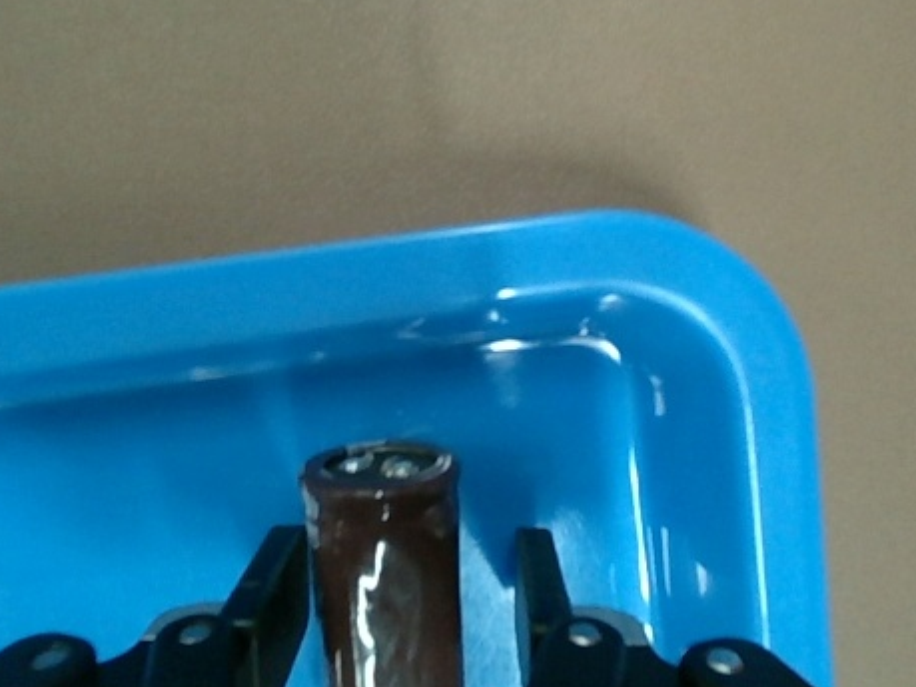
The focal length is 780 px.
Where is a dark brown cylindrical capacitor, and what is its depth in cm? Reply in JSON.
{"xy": [382, 506], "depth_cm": 13.3}
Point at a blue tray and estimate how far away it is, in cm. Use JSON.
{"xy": [72, 454], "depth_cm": 15.4}
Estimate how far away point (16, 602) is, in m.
0.156
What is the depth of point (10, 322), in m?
0.122
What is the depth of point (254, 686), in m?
0.124
